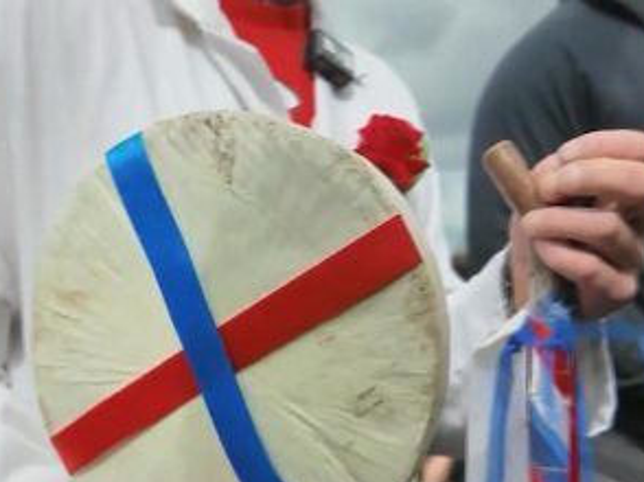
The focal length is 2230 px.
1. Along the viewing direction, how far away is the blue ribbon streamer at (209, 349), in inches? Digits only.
46.6
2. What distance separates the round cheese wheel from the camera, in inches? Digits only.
46.6
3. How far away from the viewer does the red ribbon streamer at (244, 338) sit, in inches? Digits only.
46.5
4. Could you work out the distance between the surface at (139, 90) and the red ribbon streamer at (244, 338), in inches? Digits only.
7.4
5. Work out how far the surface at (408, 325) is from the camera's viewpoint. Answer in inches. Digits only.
46.0
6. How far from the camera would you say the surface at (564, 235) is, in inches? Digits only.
48.5
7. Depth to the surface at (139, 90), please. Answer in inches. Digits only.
50.6
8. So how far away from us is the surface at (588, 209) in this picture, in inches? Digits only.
48.5
